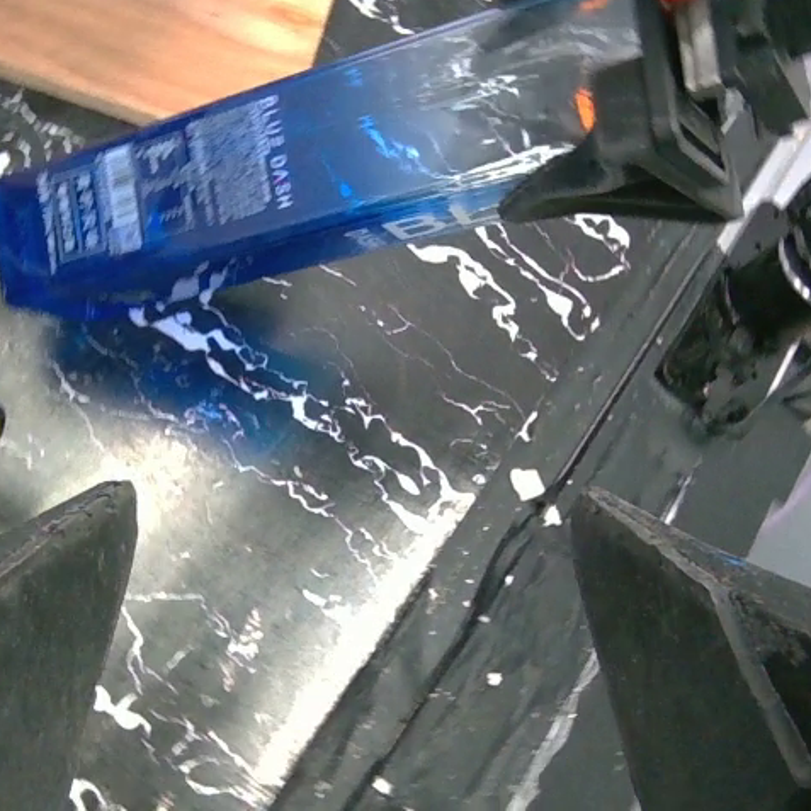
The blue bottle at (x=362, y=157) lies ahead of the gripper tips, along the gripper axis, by 5.9 inches.
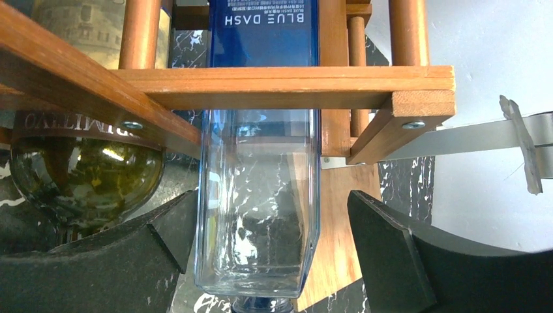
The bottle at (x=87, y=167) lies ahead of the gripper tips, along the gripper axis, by 0.3 inches.
